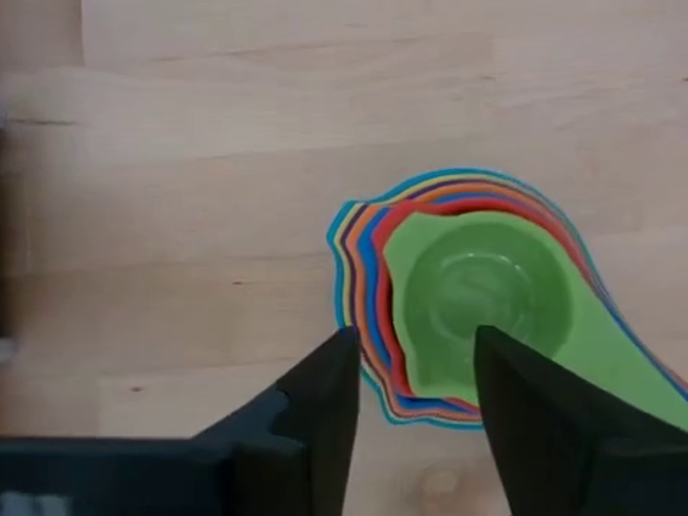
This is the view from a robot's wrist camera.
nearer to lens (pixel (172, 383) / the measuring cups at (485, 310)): the measuring cups at (485, 310)
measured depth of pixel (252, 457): 4.0 cm
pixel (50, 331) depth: 21.9 cm
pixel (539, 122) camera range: 20.4 cm
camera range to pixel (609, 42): 20.2 cm
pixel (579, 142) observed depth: 20.2 cm
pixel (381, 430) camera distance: 20.4 cm
